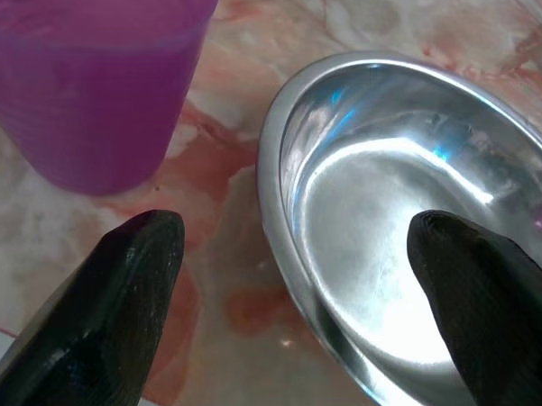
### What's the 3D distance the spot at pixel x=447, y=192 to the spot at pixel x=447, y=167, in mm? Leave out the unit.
14

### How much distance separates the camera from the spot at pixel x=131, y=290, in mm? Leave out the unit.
66

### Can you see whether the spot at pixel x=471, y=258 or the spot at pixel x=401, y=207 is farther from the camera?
spot at pixel x=401, y=207

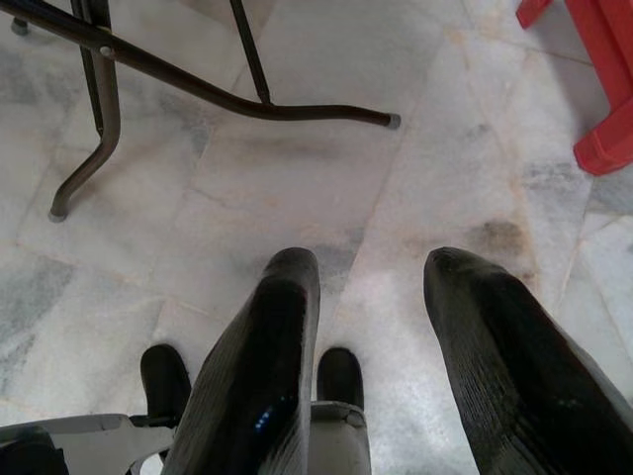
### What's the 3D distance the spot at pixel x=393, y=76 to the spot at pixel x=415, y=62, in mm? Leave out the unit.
50

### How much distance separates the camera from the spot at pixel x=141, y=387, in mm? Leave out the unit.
656

